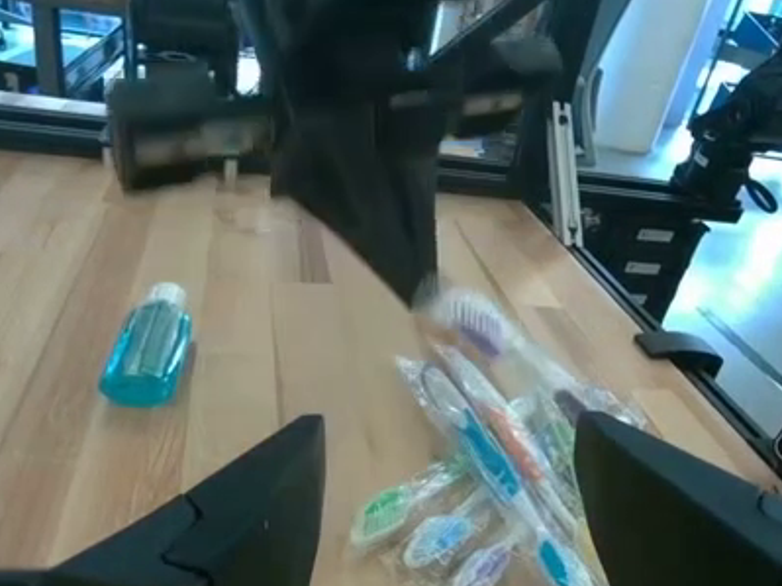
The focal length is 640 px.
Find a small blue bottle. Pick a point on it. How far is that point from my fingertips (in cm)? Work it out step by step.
Where the fingertips would meet: pixel (458, 438), depth ≈ 11.0 cm
Small blue bottle: pixel (146, 345), depth ≈ 32.5 cm
Ahead = object depth − fingertip depth = 32.5 − 11.0 = 21.5 cm
Right of the fingertips ≈ -14.0 cm
Down from the fingertips ≈ -0.9 cm
Straight-line distance = √(ahead² + right² + down²) = √(21.5² + (-14.0)² + (-0.9)²) = 25.7 cm
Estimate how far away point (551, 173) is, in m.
0.63
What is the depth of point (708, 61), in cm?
392.3
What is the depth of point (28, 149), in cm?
56.6
